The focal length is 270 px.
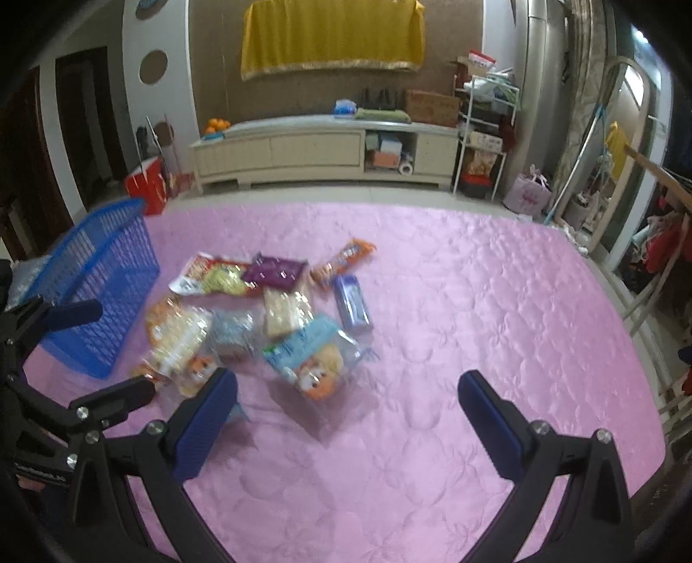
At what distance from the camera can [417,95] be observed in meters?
1.198

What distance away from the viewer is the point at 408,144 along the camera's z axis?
143.2cm

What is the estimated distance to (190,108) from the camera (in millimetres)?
1352

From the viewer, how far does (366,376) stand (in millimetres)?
257

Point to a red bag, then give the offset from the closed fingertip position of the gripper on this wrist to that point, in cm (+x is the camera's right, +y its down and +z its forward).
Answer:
(145, 186), offset (-125.6, -70.7, 106.4)

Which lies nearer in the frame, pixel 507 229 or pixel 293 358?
pixel 293 358

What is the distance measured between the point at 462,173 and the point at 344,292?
61.48 inches

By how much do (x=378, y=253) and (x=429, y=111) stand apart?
1427mm

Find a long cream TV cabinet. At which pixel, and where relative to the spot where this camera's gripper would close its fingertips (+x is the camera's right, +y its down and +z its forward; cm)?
(320, 147), offset (-15.7, -90.2, 126.3)

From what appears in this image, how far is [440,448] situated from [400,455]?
0.124 ft

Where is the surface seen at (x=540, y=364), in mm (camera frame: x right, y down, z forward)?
(238, 86, 255)

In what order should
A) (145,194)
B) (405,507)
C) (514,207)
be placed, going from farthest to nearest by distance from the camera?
(514,207)
(145,194)
(405,507)

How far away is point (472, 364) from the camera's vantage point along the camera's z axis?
26.2 cm

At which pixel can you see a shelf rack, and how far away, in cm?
(480, 134), 121.5 cm

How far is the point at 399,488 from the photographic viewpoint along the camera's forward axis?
17.8 cm

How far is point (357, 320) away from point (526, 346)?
0.217m

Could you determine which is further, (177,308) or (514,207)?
(514,207)

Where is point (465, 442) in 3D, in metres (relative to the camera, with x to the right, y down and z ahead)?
(0.111, 0.139, 0.203)

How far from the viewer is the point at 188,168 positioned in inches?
67.53

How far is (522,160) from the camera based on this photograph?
1.264 meters
